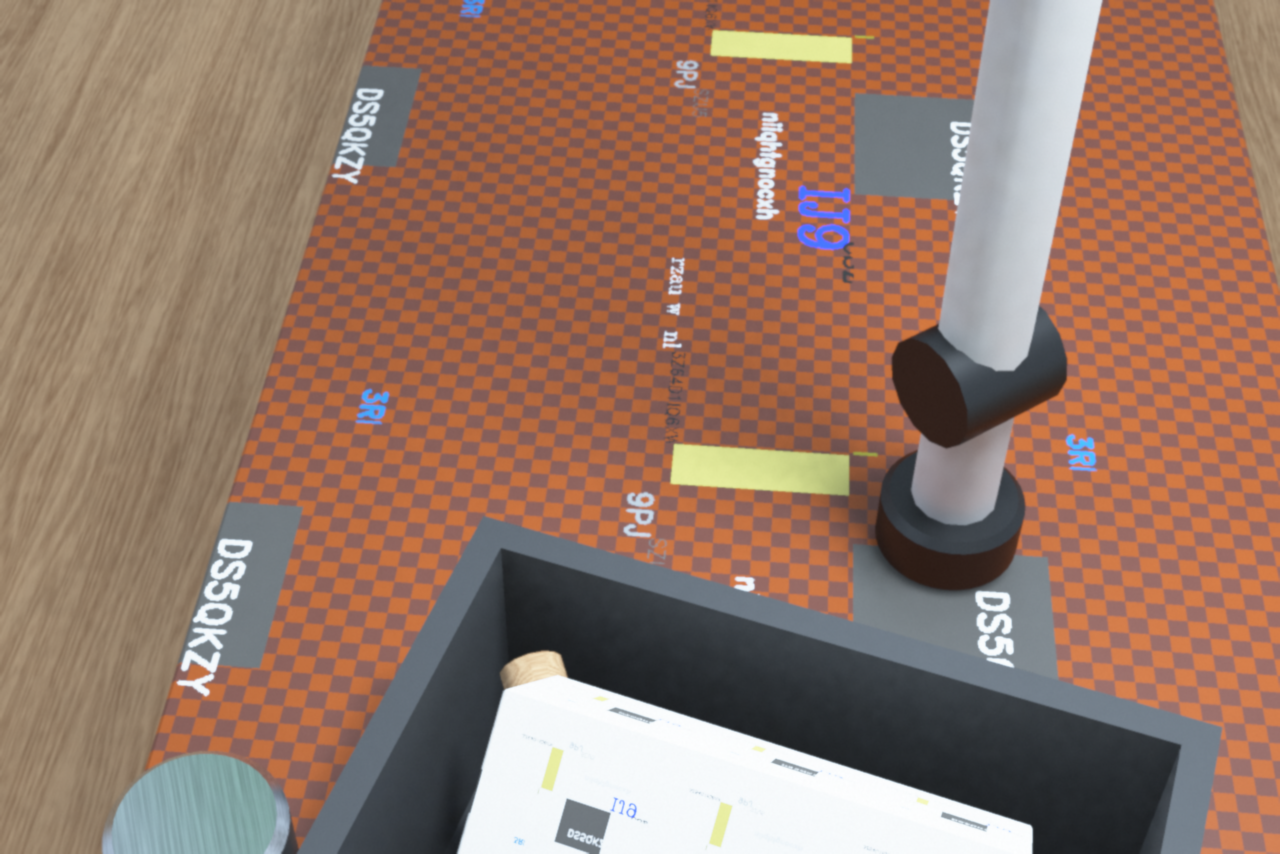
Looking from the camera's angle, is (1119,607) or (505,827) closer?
(505,827)

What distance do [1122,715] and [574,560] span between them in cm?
22.0

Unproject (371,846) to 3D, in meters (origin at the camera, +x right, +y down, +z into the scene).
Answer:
(-0.100, 0.156, 0.696)

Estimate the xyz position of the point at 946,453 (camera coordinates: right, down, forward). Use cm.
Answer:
(13.9, 1.2, 84.9)

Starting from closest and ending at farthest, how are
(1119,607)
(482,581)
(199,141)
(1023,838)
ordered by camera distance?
(1023,838)
(482,581)
(1119,607)
(199,141)

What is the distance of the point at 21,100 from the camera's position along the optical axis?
2.436 meters

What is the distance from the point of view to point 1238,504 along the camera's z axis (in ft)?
3.073

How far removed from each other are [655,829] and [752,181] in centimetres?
55.3

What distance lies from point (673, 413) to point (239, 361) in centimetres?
122.8

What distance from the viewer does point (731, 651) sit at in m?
0.752

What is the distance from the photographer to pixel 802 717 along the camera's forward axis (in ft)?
2.516

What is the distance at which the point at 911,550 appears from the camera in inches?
34.75

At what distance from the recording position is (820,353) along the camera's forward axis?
100.8 centimetres

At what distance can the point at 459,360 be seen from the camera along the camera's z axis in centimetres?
100.2

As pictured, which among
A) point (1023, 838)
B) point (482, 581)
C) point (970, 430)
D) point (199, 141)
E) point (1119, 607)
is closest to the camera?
point (1023, 838)

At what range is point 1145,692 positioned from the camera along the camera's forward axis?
2.814ft

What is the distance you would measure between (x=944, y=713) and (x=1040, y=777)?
0.048 metres

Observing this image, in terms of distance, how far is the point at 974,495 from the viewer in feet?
2.839

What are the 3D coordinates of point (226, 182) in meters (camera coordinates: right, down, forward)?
(-0.513, -0.303, 2.326)

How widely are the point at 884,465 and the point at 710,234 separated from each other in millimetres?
197

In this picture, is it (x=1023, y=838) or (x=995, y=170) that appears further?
(x=995, y=170)

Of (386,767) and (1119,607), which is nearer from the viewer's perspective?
(386,767)

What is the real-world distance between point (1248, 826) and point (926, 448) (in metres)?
0.215
